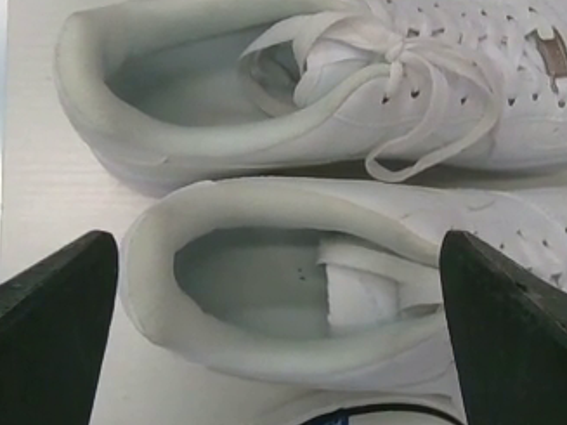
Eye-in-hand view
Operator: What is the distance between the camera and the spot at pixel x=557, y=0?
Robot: Approx. 11.6 in
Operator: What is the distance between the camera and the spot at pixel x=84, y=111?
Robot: Approx. 8.7 in
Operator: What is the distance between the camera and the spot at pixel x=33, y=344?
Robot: Approx. 4.0 in
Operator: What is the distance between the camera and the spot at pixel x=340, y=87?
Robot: Approx. 9.2 in
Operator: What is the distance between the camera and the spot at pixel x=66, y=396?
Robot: Approx. 4.7 in
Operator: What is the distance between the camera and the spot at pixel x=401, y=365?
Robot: Approx. 9.3 in
